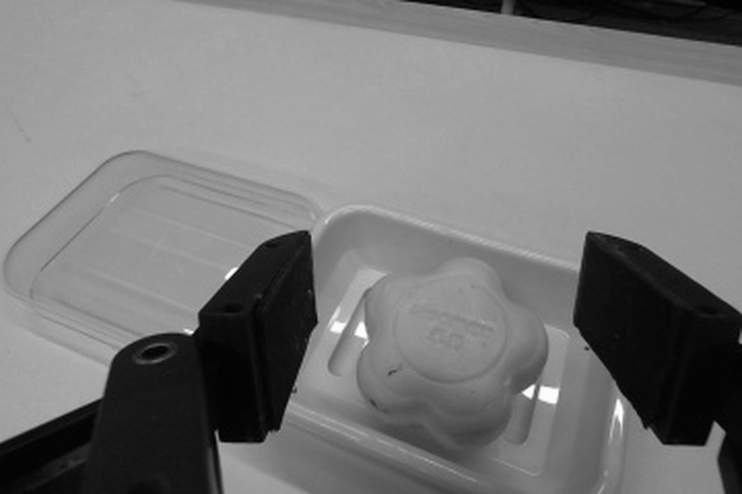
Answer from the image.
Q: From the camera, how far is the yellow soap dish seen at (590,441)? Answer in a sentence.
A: The yellow soap dish seen at (590,441) is at a depth of 14 centimetres.
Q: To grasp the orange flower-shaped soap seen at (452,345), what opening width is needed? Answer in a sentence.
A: The real-world width of the orange flower-shaped soap seen at (452,345) is close to 6 centimetres.
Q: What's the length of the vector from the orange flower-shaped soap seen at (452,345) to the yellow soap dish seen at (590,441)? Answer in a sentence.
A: Going straight from the orange flower-shaped soap seen at (452,345) to the yellow soap dish seen at (590,441) covers 5 centimetres.
